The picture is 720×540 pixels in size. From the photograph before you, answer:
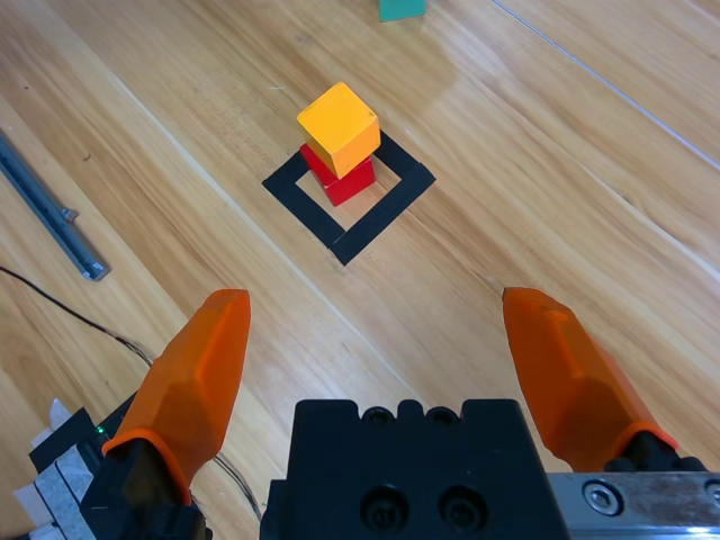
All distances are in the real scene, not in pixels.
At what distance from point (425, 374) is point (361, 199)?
14.6cm

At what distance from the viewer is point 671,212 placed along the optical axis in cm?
33.0

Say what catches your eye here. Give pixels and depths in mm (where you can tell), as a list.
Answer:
- narrow grey metal rail (52, 208): 370 mm
- thin dark cable (54, 300)

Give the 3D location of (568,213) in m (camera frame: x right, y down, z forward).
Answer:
(0.161, -0.051, 0.338)

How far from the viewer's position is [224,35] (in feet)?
1.326

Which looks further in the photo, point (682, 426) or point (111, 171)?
point (111, 171)

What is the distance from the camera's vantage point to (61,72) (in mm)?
414

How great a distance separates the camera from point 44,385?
0.357 m

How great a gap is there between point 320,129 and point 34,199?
27.0cm

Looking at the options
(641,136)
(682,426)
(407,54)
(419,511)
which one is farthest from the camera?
(407,54)

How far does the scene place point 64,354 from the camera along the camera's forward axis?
0.360m

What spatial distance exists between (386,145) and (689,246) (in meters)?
0.242

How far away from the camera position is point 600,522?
0.228 ft

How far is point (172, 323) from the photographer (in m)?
0.354

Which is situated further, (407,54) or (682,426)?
(407,54)

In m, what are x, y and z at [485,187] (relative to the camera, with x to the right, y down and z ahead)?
(0.100, -0.073, 0.350)

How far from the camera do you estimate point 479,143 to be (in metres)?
0.357

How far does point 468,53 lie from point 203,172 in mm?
249
